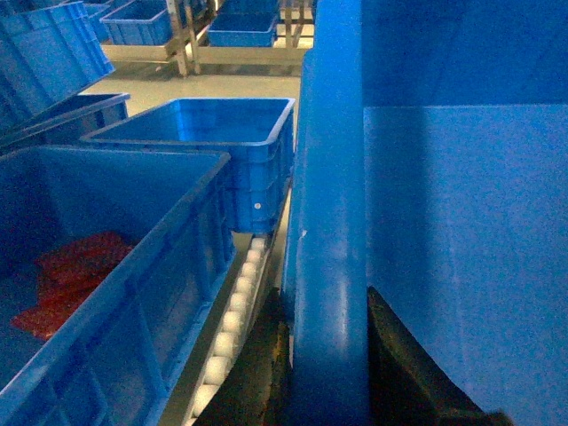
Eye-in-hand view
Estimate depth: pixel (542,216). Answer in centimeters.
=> about 25.0cm
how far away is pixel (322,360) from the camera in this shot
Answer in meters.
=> about 0.073m
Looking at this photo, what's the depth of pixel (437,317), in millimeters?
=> about 227mm
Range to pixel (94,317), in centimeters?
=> about 22.9cm
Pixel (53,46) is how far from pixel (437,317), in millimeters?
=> about 899mm
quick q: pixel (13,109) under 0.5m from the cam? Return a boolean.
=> false
